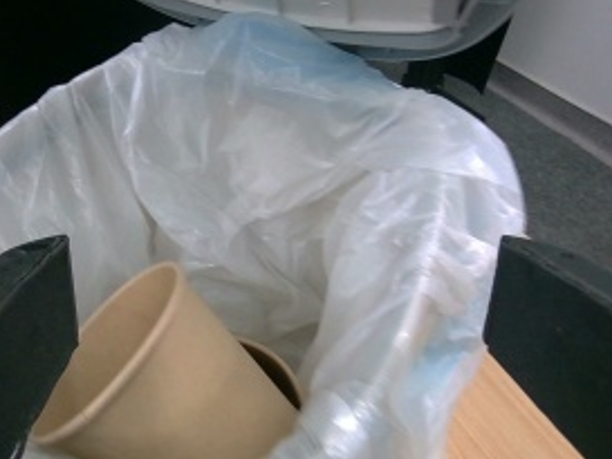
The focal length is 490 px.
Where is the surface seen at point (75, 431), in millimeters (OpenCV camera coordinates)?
(-64, 57, 129)

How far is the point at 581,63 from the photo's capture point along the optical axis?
148.3 centimetres

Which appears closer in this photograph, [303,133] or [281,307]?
[303,133]

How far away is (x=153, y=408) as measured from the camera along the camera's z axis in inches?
5.43

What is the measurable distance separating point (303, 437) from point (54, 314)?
0.07 meters

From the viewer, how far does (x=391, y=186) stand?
0.607 ft

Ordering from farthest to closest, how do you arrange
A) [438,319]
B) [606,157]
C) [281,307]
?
[606,157]
[281,307]
[438,319]

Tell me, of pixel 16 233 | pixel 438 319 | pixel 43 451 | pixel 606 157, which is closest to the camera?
pixel 43 451

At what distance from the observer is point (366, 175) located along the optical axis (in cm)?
20.1

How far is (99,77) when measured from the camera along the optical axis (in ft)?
0.77

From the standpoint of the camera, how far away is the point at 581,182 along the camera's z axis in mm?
1433

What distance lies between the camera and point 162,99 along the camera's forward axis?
24.2 cm

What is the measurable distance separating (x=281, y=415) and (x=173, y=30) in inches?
7.52

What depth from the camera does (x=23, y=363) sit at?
69mm

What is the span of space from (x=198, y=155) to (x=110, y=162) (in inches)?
1.81

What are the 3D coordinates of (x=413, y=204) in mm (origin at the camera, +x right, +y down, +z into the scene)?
(37, -9, 177)

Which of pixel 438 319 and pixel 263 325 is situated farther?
pixel 263 325

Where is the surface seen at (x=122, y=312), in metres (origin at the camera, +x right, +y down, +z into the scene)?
(-0.072, 0.033, 0.184)

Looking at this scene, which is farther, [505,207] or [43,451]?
[505,207]

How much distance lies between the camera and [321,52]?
0.696ft

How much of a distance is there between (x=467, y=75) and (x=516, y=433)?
1329 mm

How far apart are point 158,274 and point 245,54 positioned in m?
0.10

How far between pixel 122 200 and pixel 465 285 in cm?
16.6
